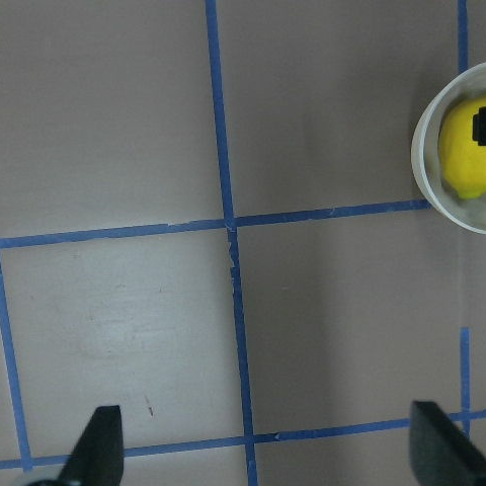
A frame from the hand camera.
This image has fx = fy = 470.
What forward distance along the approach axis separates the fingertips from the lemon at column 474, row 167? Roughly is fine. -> 0.28 meters
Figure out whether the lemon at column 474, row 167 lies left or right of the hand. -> right
